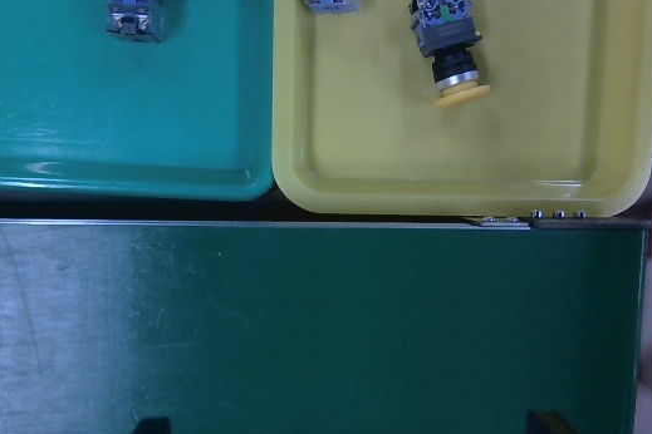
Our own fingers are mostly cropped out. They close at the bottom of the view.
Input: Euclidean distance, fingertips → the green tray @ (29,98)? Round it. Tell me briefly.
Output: Something like 36 centimeters.
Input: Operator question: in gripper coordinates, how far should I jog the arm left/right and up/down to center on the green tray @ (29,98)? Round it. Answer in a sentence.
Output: You'd move 21 centimeters to the left and 11 centimeters up.
